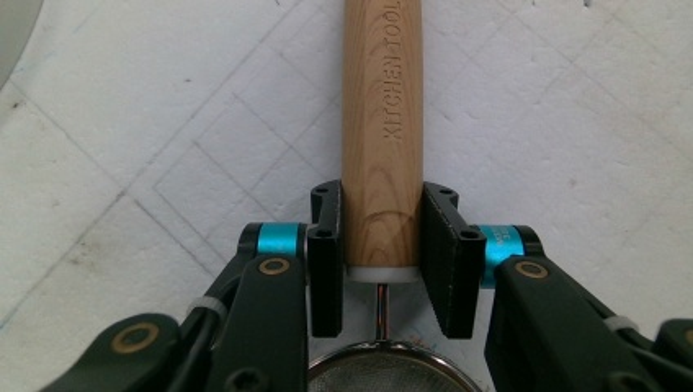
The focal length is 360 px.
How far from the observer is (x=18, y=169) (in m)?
0.12

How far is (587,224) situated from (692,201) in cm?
3.2

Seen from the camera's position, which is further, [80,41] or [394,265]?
[80,41]

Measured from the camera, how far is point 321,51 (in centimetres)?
11.4

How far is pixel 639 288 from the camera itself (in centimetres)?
10.6

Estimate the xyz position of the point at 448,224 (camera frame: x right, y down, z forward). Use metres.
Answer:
(0.021, 0.006, 0.073)

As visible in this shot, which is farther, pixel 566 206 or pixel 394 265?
pixel 566 206

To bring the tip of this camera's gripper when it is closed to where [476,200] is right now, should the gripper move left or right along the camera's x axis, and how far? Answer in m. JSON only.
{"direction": "right", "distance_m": 0.030}

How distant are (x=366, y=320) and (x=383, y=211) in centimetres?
3.8

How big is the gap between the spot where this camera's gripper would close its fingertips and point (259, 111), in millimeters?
51

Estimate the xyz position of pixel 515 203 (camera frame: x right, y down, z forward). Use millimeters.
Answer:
(52, 2, 109)

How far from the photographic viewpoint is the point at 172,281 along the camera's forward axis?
4.38 inches

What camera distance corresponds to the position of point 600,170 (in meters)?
0.11

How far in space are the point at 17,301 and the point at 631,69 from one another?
20.8 cm

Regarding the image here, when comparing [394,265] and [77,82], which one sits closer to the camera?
[394,265]

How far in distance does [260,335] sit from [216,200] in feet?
0.23

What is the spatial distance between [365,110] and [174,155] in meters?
0.07

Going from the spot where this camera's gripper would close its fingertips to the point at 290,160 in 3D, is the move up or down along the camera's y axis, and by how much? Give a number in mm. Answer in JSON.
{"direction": "up", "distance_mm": 19}

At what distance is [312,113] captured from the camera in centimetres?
11.3

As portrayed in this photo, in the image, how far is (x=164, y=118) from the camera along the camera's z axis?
0.377 feet

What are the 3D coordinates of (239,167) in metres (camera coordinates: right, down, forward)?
(-0.034, -0.009, 0.113)

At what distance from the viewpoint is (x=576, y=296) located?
59 millimetres

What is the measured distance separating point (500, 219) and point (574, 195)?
0.02 m

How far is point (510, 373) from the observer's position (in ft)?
0.20

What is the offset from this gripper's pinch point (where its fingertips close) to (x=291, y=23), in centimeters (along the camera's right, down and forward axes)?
(-2.8, -6.4, 0.2)
